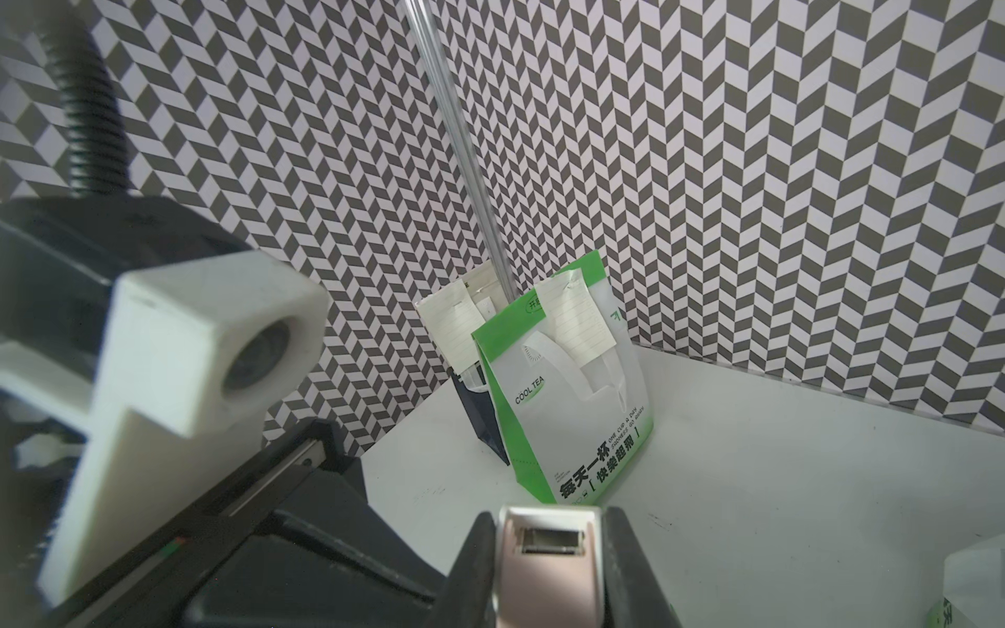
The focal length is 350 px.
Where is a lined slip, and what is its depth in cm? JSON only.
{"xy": [577, 325], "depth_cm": 41.5}
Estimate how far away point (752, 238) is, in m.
0.460
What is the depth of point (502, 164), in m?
0.686
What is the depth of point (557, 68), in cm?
51.5
